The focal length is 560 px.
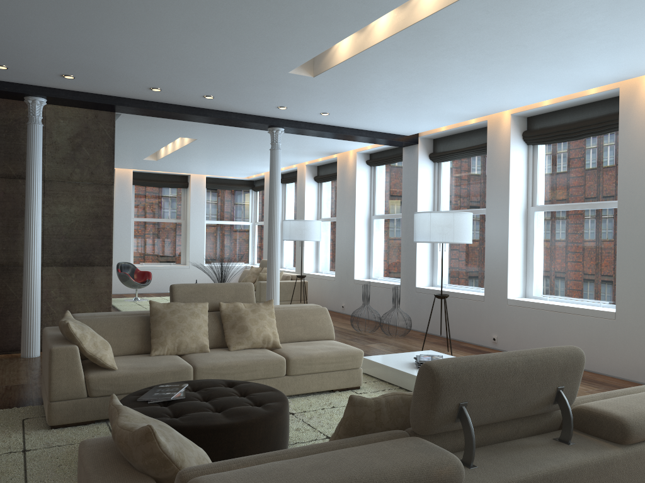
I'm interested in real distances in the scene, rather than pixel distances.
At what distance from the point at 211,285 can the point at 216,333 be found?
46cm

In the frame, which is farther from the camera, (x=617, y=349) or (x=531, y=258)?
(x=531, y=258)

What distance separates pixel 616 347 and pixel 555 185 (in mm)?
2121

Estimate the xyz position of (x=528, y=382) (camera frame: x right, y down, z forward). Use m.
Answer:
(0.76, 0.52, 2.07)

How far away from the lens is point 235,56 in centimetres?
500

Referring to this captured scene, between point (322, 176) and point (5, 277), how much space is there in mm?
6777

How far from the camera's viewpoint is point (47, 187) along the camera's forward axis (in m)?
6.54

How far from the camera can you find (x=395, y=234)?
381 inches

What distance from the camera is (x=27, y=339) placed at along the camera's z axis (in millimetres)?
6184

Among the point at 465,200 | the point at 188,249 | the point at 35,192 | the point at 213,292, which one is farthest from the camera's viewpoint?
the point at 188,249

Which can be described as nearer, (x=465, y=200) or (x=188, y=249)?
(x=465, y=200)

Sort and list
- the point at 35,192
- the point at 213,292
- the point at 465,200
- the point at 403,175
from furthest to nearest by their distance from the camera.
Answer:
the point at 403,175, the point at 465,200, the point at 35,192, the point at 213,292

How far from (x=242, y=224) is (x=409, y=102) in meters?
9.36

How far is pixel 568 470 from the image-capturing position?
193cm

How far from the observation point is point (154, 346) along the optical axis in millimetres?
4549

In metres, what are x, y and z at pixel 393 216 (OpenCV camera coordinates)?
(1.23, -0.44, 9.73)

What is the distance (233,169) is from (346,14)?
30.3 ft

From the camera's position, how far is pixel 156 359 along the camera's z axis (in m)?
4.41

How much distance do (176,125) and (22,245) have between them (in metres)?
2.74

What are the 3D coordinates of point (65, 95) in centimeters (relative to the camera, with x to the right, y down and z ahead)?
(-287, -164, 624)

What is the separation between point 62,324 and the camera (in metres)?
4.02

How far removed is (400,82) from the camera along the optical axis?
5.71m

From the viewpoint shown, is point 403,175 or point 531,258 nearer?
point 531,258
